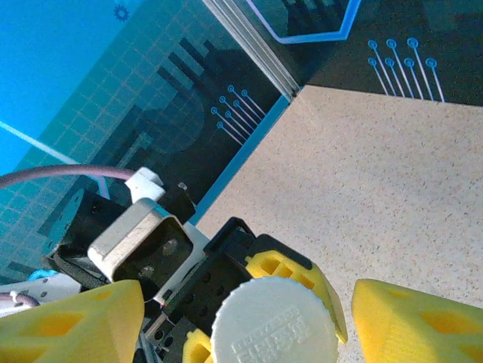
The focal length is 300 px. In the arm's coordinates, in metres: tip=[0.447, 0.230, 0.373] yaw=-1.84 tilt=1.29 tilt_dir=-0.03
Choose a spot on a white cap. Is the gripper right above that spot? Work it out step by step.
White cap: pixel (270, 321)
Going straight down, the gripper lands at: (264, 303)
Error right in the image ≈ 0.000 m
Error up in the image ≈ -0.005 m
Image right, in the arm's axes = (cos(yaw), sin(yaw)) = (cos(-1.84), sin(-1.84)) = (-0.266, -0.964)
Image up, in the arm's axes = (-sin(yaw), cos(yaw)) = (0.964, -0.266)
Move = error right × image right + error up × image up = 0.000 × (-0.266, -0.964) + (-0.005) × (0.964, -0.266) = (-0.005, 0.001) m
Target = tip + move = (0.447, 0.230) + (-0.005, 0.001) = (0.442, 0.231) m
Length of the move = √((-0.005)² + 0.001²) = 0.005 m
Lined up (within 0.02 m)? 0.005 < 0.02, so yes
